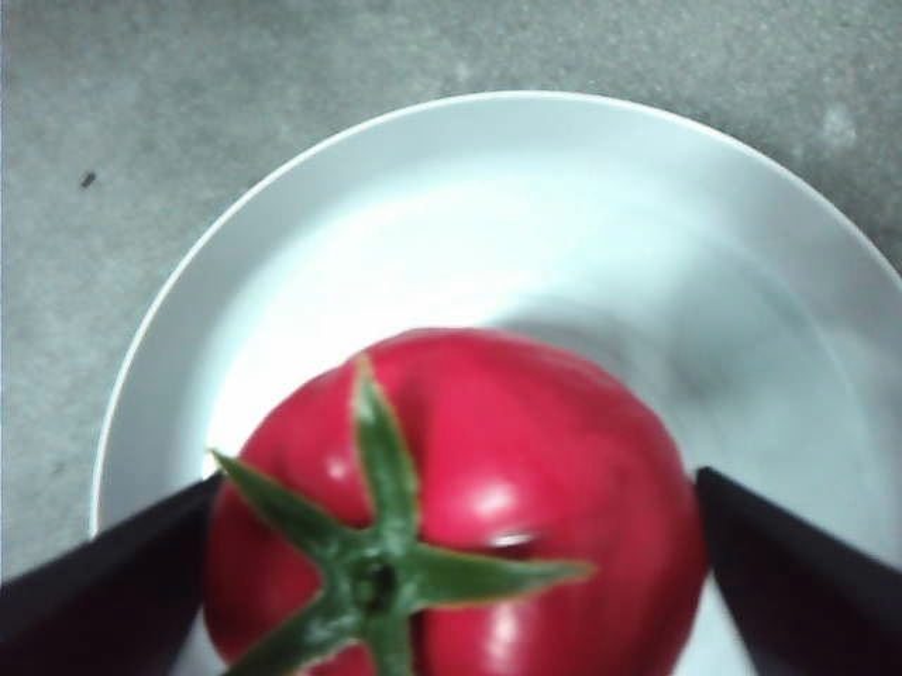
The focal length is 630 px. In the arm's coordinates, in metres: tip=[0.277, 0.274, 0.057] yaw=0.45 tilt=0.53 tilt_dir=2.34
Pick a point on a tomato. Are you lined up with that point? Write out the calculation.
Tomato: at (543, 464)
Spot straight below the gripper: (467, 488)
Error right in the picture ≈ 0.016 m
Error up in the picture ≈ 0.008 m
Picture right, in the arm's axes = (cos(yaw), sin(yaw)) = (cos(0.45), sin(0.45)) = (0.900, 0.435)
Picture up, in the arm's axes = (-sin(yaw), cos(yaw)) = (-0.435, 0.900)
Move = error right · picture right + error up · picture up = 0.016 · (0.900, 0.435) + 0.008 · (-0.435, 0.900) = (0.011, 0.014) m
Target = tip + move = (0.277, 0.274) + (0.011, 0.014) = (0.288, 0.288) m
Distance to move = √(0.011² + 0.014²) = 0.018 m
Lined up (within 0.02 m)? 0.018 < 0.02, so yes
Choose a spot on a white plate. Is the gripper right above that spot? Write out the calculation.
White plate: at (606, 228)
Spot straight below the gripper: (467, 488)
Error right in the picture ≈ 0.028 m
Error up in the picture ≈ 0.058 m
Picture right, in the arm's axes = (cos(yaw), sin(yaw)) = (cos(0.45), sin(0.45)) = (0.900, 0.435)
Picture up, in the arm's axes = (-sin(yaw), cos(yaw)) = (-0.435, 0.900)
Move = error right · picture right + error up · picture up = 0.028 · (0.900, 0.435) + 0.058 · (-0.435, 0.900) = (0.000, 0.064) m
Target = tip + move = (0.277, 0.274) + (0.000, 0.064) = (0.277, 0.338) m
Distance to move = √(0.000² + 0.064²) = 0.064 m
Lined up (within 0.02 m)? 0.064 ≥ 0.02, so no
